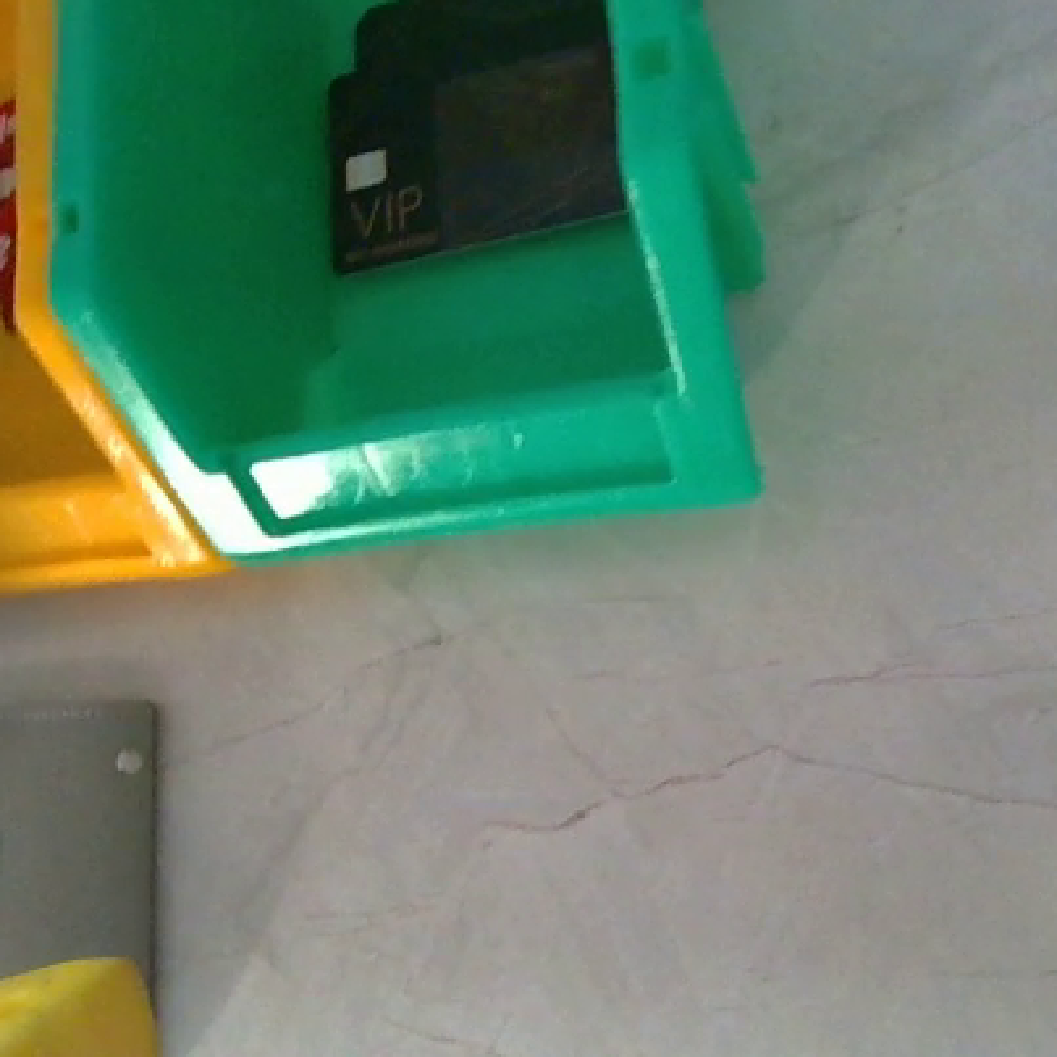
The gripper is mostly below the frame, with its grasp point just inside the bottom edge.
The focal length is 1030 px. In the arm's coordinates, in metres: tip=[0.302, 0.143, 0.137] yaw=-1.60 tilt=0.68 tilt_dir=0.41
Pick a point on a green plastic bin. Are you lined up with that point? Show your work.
Green plastic bin: at (399, 436)
Spot straight below the gripper: (819, 878)
Offset right in the picture: about -0.070 m
Offset up in the picture: about 0.086 m
Picture right, in the arm's axes = (cos(yaw), sin(yaw)) = (cos(-1.60), sin(-1.60)) = (-0.029, -1.000)
Picture up, in the arm's axes = (-sin(yaw), cos(yaw)) = (1.000, -0.029)
Move = offset right * picture right + offset up * picture up = -0.070 * (-0.029, -1.000) + 0.086 * (1.000, -0.029) = (0.088, 0.068) m
New position = tip + move = (0.302, 0.143) + (0.088, 0.068) = (0.390, 0.211) m
Distance to move = sqrt(0.088^2 + 0.068^2) = 0.111 m
Lined up (within 0.02 m)? 0.111 >= 0.02, so no
